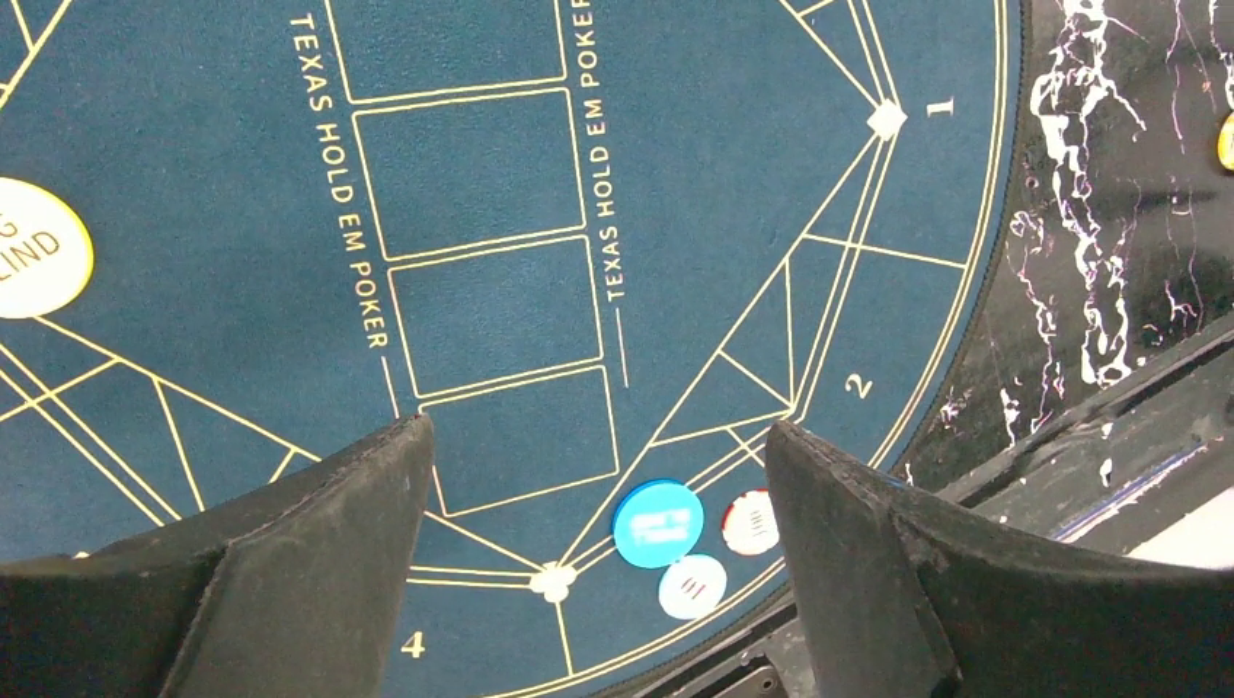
### Let me know the depth of the blue button at pixel 657,522. Roughly is fine. Spell it out.
thirty-three centimetres

### Quick check: width of the blue button at pixel 657,522? Roughly is fine. Spell it out.
five centimetres

### Not the pixel distance, the real one: how far is the blue button at pixel 657,522 from the yellow Big Blind button at pixel 44,239? Roughly is fine. Spell it out.
twenty-nine centimetres

